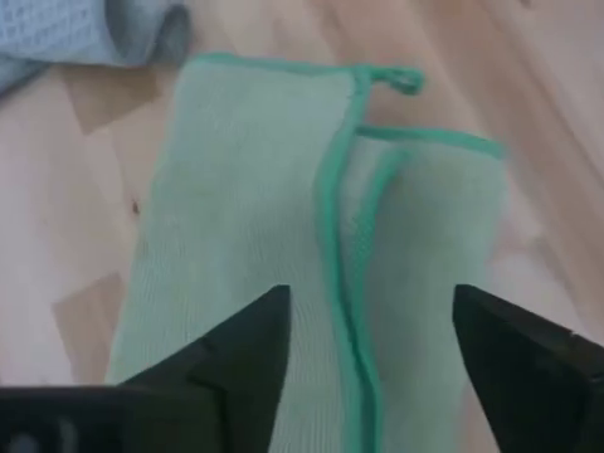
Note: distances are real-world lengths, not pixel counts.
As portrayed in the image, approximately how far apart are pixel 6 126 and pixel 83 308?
0.111 m

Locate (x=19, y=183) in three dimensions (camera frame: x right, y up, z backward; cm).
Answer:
(-14.6, 2.2, -22.2)

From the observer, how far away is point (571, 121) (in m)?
0.179

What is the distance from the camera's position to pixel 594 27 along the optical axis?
18.4 centimetres

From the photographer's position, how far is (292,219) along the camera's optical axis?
0.571ft

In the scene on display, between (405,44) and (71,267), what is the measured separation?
19.9 cm

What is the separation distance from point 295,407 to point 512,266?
111 mm

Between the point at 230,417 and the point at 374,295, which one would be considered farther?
the point at 374,295

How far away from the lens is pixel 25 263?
213 mm

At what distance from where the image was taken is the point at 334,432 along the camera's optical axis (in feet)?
0.540

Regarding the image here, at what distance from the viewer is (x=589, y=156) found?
17.5 centimetres

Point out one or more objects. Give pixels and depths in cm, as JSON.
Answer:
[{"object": "green towel", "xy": [306, 227], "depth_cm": 17.2}]

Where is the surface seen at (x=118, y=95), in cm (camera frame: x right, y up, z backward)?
(-9.6, 6.9, -22.1)

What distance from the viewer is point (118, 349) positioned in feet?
0.629

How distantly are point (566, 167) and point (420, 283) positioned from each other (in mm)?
85

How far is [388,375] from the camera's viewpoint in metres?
0.171

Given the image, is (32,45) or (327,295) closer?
(327,295)

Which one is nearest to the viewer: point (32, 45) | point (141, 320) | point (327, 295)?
point (327, 295)
